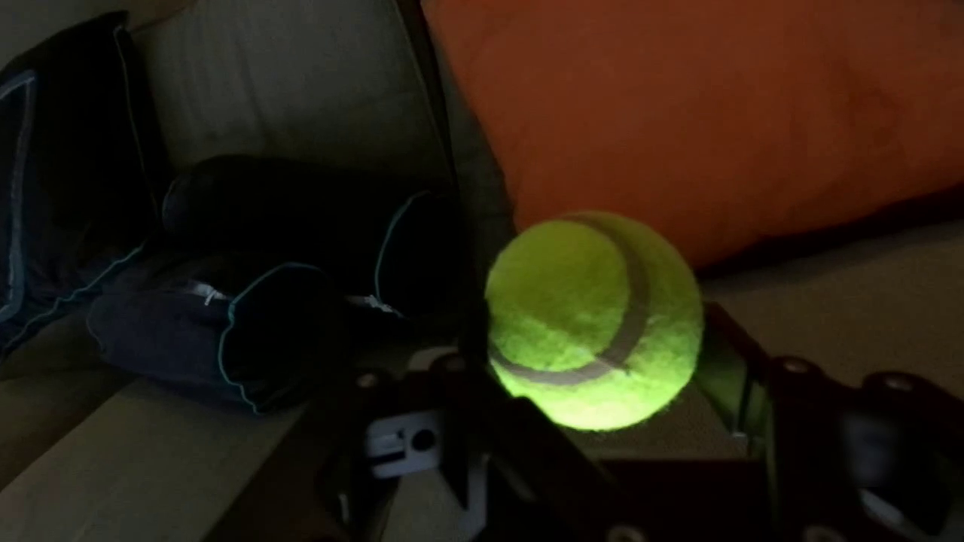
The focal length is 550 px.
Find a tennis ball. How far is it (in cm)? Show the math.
Location: (590, 288)
Edges: (588, 212), (602, 430)
Size in the image = sqrt((602 - 588)^2 + (430 - 212)^2) = 218 px
True size ≈ 6.1 cm
Depth = focal length * true size / size in the image = 550 * 6.1 / 218 = 15.4 cm
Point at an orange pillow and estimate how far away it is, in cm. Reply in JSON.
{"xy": [741, 121], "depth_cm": 41.0}
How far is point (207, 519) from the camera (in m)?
0.485
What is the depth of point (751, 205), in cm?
42.8
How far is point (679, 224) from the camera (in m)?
0.456
